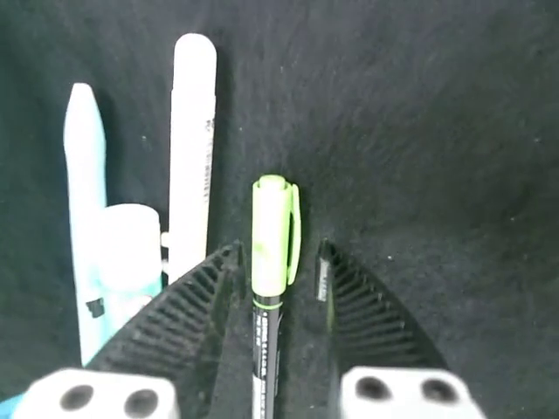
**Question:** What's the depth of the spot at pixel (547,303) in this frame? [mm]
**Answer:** 145mm

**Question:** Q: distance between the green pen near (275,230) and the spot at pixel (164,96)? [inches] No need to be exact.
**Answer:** 2in

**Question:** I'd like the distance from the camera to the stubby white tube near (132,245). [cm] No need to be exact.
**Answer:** 13cm

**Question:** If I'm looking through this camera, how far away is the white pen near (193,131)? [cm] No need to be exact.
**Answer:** 12cm

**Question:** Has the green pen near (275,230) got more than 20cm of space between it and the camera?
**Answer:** No

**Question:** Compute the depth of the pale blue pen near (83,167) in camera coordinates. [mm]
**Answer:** 126mm

